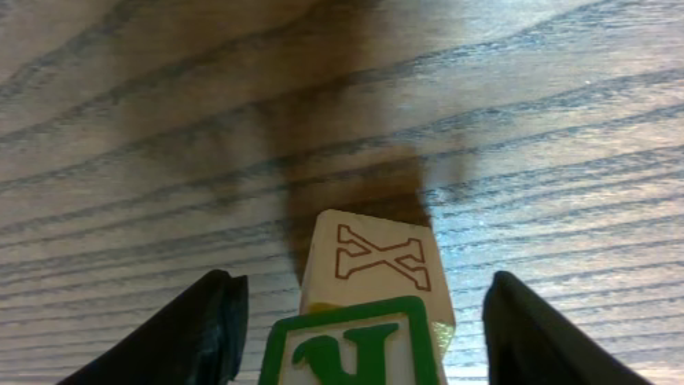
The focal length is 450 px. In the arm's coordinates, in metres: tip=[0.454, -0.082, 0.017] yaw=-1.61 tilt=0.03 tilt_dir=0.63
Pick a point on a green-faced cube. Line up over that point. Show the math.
Green-faced cube: pixel (359, 344)
Spot straight below the gripper: (349, 235)
Gap right in the image: about 0.003 m
Gap up in the image: about 0.007 m, after correcting for the viewing angle (in raw pixels, the point is below the landing spot)
Image right, in the arm's axes = (cos(yaw), sin(yaw)) = (cos(-1.61), sin(-1.61)) = (-0.039, -0.999)
Image up, in the arm's axes = (-sin(yaw), cos(yaw)) = (0.999, -0.039)
Move = gap right * image right + gap up * image up = 0.003 * (-0.039, -0.999) + 0.007 * (0.999, -0.039) = (0.007, -0.003) m
Goal = tip + move = (0.454, -0.082) + (0.007, -0.003) = (0.461, -0.085) m
Distance to move = sqrt(0.007^2 + (-0.003)^2) = 0.008 m
Lined up already (within 0.02 m)? 0.008 < 0.02, so yes
